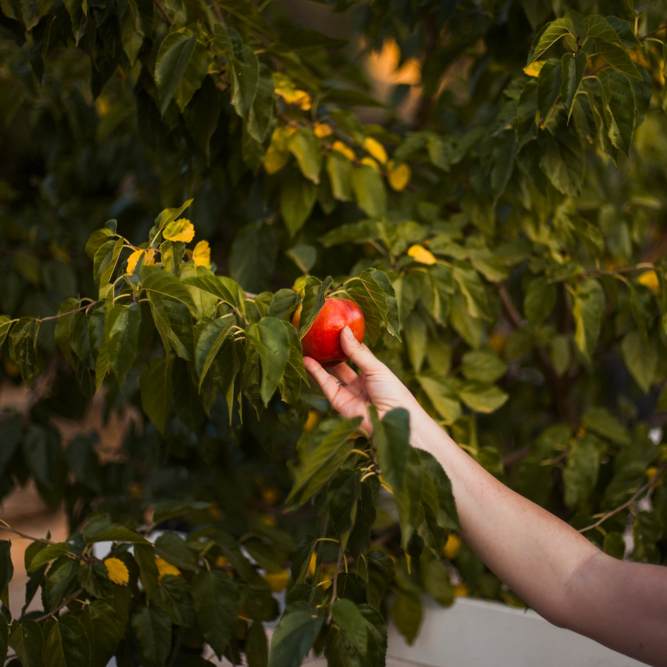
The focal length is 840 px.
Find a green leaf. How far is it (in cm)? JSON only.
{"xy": [321, 457], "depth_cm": 65.0}
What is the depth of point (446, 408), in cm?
105.9
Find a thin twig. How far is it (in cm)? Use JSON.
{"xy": [335, 578], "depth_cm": 76.1}
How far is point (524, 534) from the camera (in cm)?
78.3
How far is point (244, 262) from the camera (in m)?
1.150
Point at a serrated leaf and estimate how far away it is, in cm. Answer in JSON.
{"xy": [215, 607], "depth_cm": 92.0}
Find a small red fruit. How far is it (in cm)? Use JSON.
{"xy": [330, 330], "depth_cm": 80.4}
